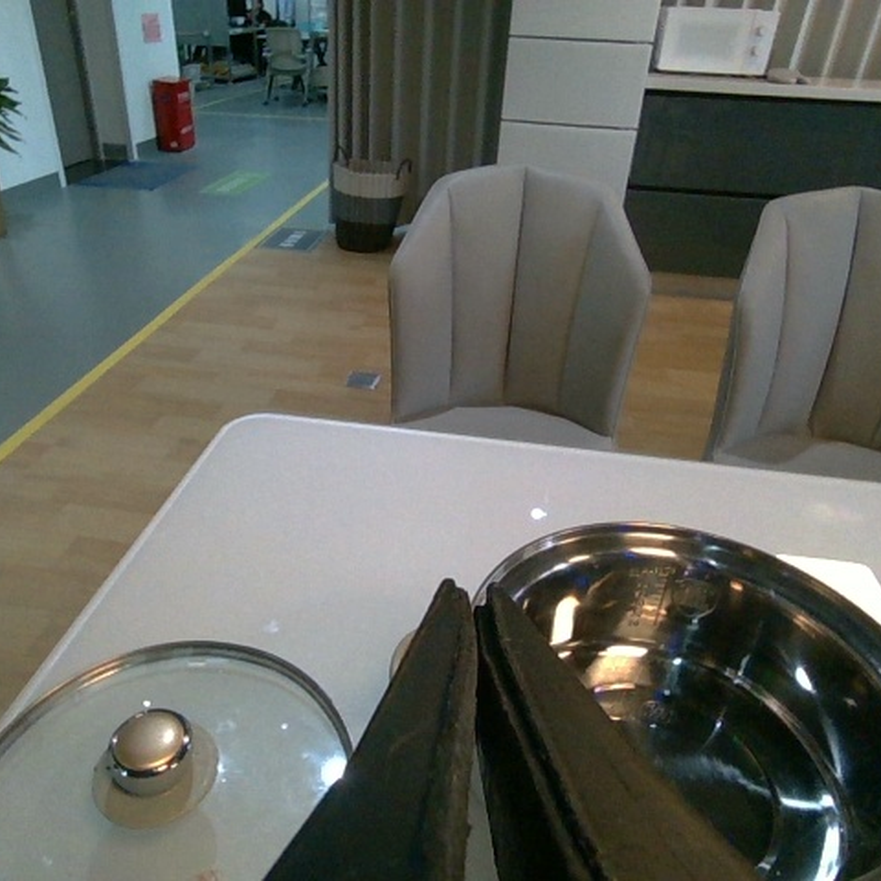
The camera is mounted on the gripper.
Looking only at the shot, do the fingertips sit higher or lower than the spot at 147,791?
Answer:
higher
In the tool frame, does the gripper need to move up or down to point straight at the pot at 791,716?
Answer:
down
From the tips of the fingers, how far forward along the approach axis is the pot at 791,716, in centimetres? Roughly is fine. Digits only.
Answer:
21
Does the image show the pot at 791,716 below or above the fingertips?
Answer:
below
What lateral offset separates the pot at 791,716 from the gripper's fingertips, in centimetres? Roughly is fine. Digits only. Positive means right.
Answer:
+22
